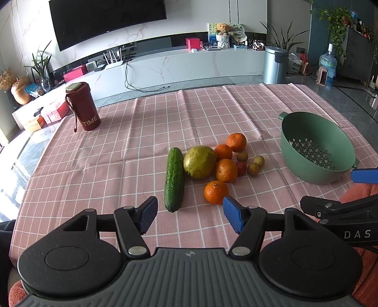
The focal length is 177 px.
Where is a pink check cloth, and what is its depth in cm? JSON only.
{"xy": [132, 142], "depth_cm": 45.2}
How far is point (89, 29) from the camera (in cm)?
118.6
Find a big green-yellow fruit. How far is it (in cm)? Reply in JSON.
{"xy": [199, 162], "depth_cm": 31.8}
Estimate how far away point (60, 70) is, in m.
1.491
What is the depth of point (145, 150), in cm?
42.4
